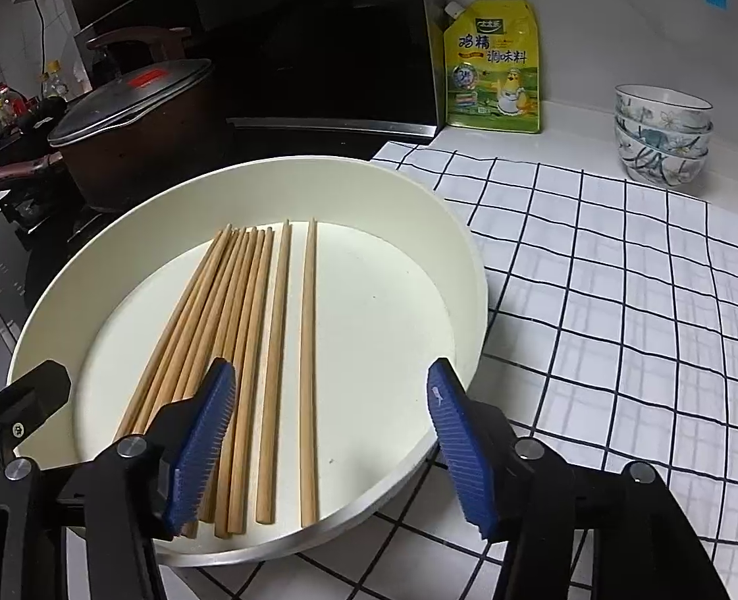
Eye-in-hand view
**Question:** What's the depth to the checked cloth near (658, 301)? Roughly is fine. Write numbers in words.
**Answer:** ten inches

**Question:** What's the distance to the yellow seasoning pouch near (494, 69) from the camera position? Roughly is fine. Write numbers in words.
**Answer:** seventeen inches

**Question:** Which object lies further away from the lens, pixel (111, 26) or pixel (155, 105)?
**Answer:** pixel (111, 26)

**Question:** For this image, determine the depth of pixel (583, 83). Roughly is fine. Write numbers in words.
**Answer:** sixteen inches

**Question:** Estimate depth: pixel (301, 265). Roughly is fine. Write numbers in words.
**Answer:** twelve inches

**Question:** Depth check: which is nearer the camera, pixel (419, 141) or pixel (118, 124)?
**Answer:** pixel (118, 124)

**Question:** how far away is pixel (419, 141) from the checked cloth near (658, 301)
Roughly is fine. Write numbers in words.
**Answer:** fourteen inches

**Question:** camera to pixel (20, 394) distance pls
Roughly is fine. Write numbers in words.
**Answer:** four inches

